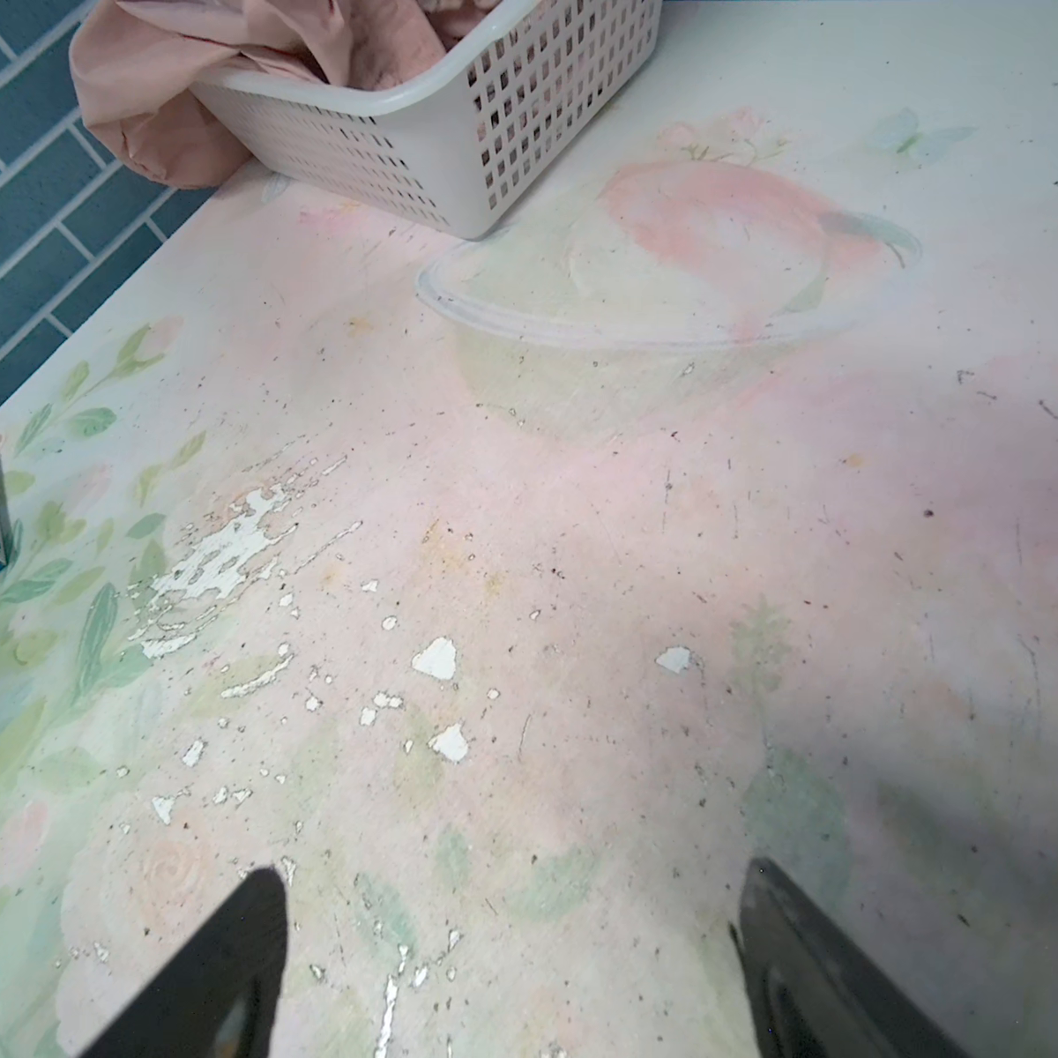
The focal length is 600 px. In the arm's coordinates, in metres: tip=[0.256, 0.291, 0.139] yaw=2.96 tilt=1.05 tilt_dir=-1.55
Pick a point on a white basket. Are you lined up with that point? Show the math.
White basket: at (466, 137)
Where the gripper would land if lowered vertically: (623, 916)
Offset right in the picture ≈ -0.033 m
Offset up in the picture ≈ 0.334 m
Picture right, in the arm's axes = (cos(yaw), sin(yaw)) = (cos(2.96), sin(2.96)) = (-0.984, 0.181)
Picture up, in the arm's axes = (-sin(yaw), cos(yaw)) = (-0.181, -0.984)
Move = offset right · picture right + offset up · picture up = -0.033 · (-0.984, 0.181) + 0.334 · (-0.181, -0.984) = (-0.028, -0.335) m
New position = tip + move = (0.256, 0.291) + (-0.028, -0.335) = (0.228, -0.044) m
Distance to move = √((-0.028)² + (-0.335)²) = 0.336 m
Lined up (within 0.02 m)? 0.336 ≥ 0.02, so no
